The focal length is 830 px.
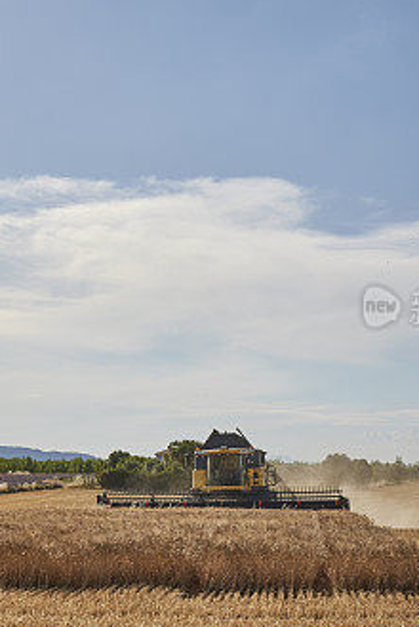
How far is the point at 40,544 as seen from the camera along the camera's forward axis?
1950 centimetres

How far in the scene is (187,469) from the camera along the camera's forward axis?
57.5 m

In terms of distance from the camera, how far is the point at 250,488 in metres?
36.3

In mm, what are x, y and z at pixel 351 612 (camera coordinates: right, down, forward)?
(2348, 5072, 14109)

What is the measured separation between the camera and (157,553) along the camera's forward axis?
1809 cm

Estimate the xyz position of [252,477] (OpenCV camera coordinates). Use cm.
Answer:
(184, 744, 3707)

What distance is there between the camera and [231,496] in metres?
36.4

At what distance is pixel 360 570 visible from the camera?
17.4 meters

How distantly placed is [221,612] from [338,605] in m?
2.25

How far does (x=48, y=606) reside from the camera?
1439 cm

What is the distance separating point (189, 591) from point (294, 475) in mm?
60476

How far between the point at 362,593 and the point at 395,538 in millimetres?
5437

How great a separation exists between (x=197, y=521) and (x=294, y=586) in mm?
9481

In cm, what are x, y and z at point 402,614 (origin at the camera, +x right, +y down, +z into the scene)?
(319, 507, 1409)

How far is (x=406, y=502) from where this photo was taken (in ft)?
173

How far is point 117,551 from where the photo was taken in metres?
18.5
